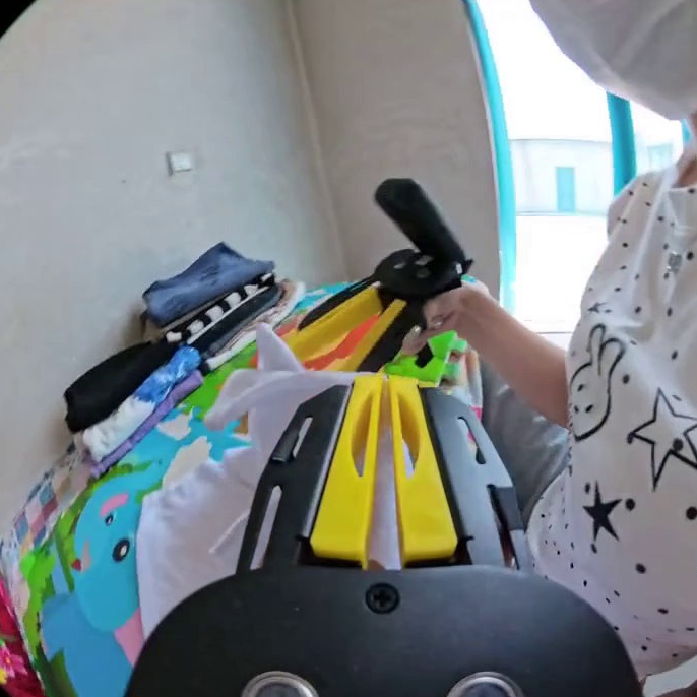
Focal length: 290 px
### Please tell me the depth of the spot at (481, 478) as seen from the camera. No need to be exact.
69 mm

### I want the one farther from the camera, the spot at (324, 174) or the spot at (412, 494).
the spot at (324, 174)

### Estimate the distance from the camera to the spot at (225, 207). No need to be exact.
1233 mm

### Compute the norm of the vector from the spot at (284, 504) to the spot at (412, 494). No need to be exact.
34 mm

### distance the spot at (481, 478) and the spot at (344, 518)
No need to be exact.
39 mm

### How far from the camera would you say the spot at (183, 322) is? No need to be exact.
800 mm

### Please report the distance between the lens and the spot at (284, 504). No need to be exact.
68 mm

